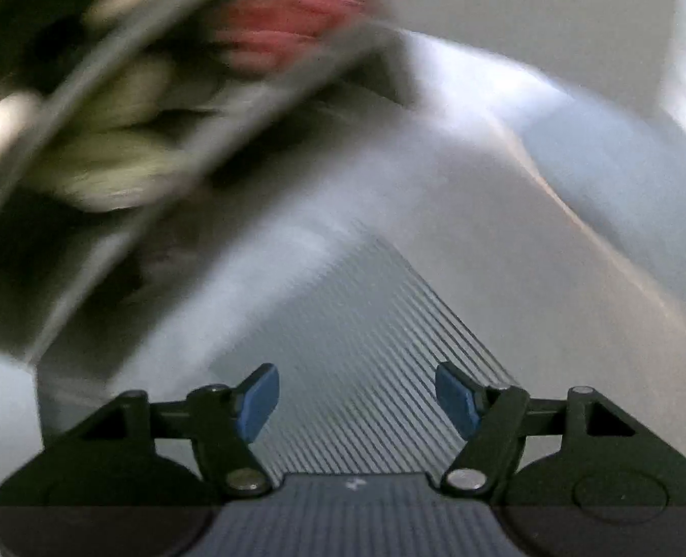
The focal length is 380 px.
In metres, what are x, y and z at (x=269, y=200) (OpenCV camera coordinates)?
(-0.108, -0.115, 0.543)

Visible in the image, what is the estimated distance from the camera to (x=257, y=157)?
59.2 centimetres

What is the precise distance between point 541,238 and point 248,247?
377mm

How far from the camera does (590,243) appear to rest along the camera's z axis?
1.129 feet

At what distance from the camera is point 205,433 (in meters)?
0.072

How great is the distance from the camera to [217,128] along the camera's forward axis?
45.4 cm

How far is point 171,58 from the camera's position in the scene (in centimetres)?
38.3

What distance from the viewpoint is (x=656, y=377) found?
0.882ft

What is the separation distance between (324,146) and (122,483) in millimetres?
547

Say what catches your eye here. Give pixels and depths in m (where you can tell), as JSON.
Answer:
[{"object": "rack", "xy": [96, 94], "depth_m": 0.337}, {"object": "ribbed grey mat", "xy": [376, 331]}]

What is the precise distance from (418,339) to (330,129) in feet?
1.164

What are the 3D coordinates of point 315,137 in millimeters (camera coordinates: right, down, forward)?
(-44, -218, 561)

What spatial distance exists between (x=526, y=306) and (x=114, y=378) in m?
0.616

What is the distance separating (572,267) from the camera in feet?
1.126

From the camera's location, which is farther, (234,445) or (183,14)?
(183,14)

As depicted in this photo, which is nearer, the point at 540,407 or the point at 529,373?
the point at 540,407

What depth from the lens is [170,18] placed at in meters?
0.338

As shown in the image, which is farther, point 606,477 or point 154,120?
point 154,120
